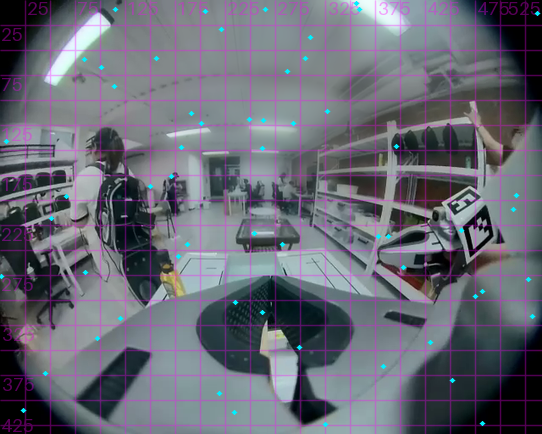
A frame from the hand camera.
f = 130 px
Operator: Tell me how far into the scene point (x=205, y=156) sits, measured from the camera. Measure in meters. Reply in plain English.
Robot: The distance from the camera to point (x=205, y=156) is 5.57 m.
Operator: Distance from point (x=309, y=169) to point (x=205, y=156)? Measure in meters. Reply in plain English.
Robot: Straight-line distance, point (x=205, y=156) to point (x=309, y=169): 4.91 m.
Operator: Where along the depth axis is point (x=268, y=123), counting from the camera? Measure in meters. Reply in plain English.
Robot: Point (x=268, y=123) sits 3.38 m from the camera.
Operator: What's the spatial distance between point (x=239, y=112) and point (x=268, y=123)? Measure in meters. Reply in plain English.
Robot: Going straight from point (x=239, y=112) to point (x=268, y=123) covers 1.04 m.
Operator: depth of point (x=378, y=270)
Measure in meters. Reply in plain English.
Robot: Looking through the camera, point (x=378, y=270) is about 1.33 m away.
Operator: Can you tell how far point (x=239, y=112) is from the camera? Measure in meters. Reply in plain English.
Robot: Point (x=239, y=112) appears at a camera distance of 2.68 m.
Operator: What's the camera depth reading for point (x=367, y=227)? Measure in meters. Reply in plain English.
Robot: Point (x=367, y=227) has a depth from the camera of 1.61 m.
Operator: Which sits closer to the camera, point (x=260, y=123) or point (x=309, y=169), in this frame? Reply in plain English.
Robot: Weighing point (x=260, y=123) against point (x=309, y=169) for camera distance, the nearer is point (x=260, y=123).
